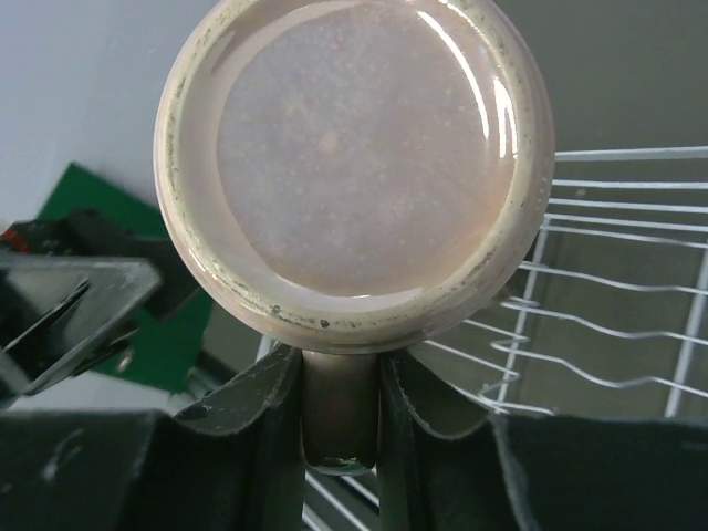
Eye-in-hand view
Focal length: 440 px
Query: Check if point [240, 184] is closer to camera than point [561, 267]. True or false?
Result: true
Query: how far away is point [101, 388] from the camera in this shot
[m] No need to be exact. Number only.
Result: 0.75
Query: Guess how far point [9, 349] is from the lens. [m] No need to be exact. Number only.
Result: 0.20
Query: For this image, determine the depth of point [446, 345]. [m] No need to be exact. Number only.
Result: 0.42
Query: Point [467, 340] and point [646, 196]: which one is nearer to the camera?
Result: point [646, 196]
Query: Compute the norm of the vector from point [446, 345] to point [467, 340]. [m] No need to be exact. Number only.
Result: 0.02
